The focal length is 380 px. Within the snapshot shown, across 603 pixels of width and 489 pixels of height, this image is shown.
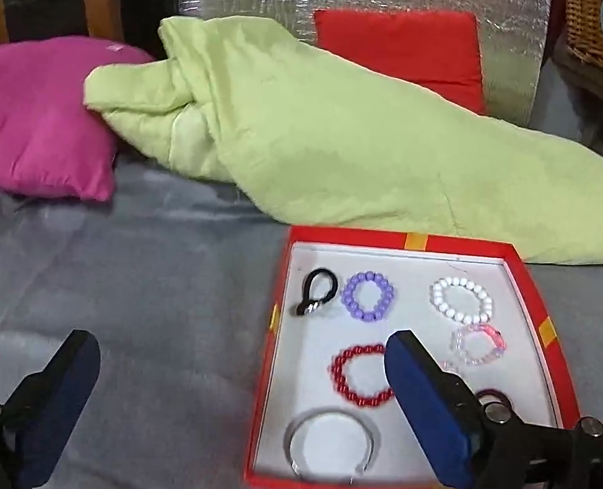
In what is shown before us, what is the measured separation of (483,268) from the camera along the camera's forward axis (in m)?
0.403

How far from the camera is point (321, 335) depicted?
328 mm

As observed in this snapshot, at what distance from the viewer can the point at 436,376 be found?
0.303 feet

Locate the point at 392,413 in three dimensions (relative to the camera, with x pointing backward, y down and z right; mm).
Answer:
(-268, 130, 74)

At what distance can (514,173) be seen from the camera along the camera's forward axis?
1.354ft

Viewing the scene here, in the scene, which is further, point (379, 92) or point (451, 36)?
point (451, 36)

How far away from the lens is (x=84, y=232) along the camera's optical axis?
43.2 centimetres

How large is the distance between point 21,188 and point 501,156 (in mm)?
617

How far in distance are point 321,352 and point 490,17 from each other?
92.4 cm

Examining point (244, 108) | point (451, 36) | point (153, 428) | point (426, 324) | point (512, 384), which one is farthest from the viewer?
point (451, 36)

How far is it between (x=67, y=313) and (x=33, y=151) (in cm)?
22.6

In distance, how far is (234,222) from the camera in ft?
1.507

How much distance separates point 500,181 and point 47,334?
1.706 feet

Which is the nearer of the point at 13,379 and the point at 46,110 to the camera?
the point at 13,379

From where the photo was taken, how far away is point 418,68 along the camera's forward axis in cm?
78.4

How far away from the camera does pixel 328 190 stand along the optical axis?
1.371ft

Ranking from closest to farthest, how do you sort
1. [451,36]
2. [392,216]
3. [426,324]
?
[426,324] → [392,216] → [451,36]

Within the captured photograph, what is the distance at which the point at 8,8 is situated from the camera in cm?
59.5

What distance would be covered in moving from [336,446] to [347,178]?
272mm

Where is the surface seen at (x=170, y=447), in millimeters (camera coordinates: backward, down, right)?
(-235, 149, -89)

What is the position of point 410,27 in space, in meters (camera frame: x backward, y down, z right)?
(-0.769, -0.503, 0.277)

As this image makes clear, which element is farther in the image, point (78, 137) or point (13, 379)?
point (78, 137)

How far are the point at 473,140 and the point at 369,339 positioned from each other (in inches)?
10.57
